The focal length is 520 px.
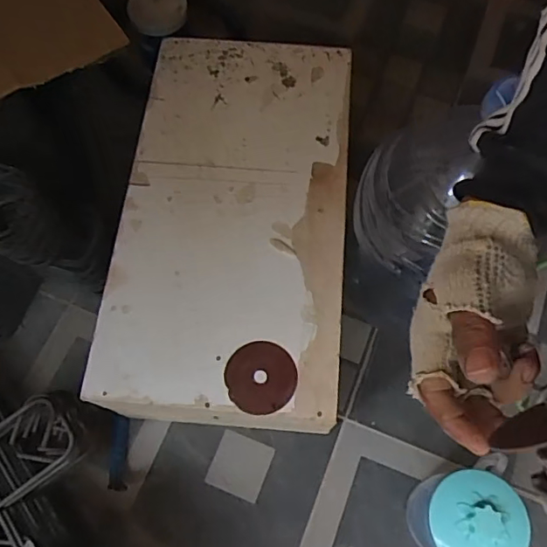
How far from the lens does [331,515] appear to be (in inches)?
30.72

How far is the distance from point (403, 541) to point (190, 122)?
708mm

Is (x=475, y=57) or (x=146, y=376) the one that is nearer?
(x=146, y=376)

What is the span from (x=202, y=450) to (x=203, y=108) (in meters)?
0.539

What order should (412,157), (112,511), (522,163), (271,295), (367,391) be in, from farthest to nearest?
(367,391)
(112,511)
(271,295)
(412,157)
(522,163)

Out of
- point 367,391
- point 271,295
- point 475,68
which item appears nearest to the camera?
point 271,295

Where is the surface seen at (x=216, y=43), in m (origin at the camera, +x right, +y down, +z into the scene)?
(-0.095, -0.380, 0.860)

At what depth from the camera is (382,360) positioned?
85.8 cm

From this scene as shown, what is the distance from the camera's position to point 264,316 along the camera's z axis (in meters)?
0.687

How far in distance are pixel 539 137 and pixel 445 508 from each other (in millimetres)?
497

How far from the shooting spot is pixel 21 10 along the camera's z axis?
726mm

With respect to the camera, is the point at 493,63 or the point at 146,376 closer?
the point at 146,376

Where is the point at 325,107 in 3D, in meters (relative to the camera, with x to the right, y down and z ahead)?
(0.082, -0.262, 0.819)

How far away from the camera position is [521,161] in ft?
1.059

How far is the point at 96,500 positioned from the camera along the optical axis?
30.40 inches

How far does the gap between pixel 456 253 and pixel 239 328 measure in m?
0.397

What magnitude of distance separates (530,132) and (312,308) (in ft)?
1.343

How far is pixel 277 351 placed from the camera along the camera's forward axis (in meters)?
0.670

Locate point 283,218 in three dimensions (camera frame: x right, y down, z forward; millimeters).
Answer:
(14, -79, 745)

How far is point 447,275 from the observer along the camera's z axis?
31.5 centimetres

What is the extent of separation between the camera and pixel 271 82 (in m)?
0.842

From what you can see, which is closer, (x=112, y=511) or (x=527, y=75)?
(x=527, y=75)

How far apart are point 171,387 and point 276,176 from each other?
342 millimetres
